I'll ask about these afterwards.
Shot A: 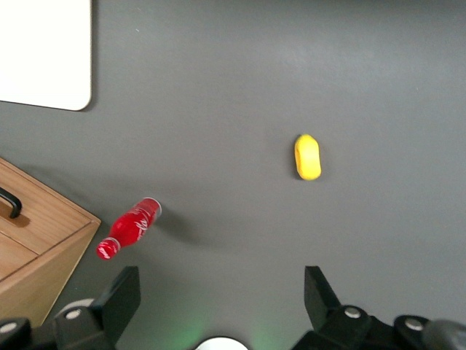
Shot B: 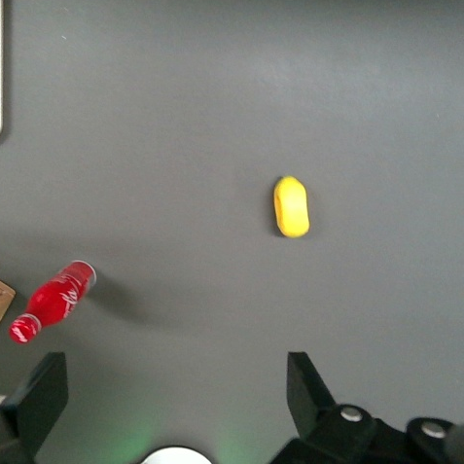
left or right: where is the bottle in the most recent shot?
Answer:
left
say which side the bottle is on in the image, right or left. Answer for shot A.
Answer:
left
